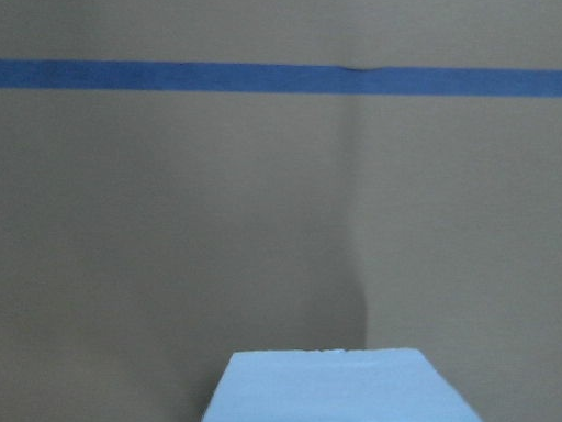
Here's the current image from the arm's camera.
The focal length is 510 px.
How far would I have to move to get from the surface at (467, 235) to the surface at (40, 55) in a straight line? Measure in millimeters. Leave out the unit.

163

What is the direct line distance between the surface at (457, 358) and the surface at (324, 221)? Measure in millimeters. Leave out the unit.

72

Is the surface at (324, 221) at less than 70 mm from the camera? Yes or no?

no

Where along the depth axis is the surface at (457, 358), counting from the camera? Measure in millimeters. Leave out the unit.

189

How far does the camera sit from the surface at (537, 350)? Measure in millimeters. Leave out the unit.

189

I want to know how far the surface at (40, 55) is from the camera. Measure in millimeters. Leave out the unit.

177

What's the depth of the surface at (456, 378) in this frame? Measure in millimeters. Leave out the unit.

189

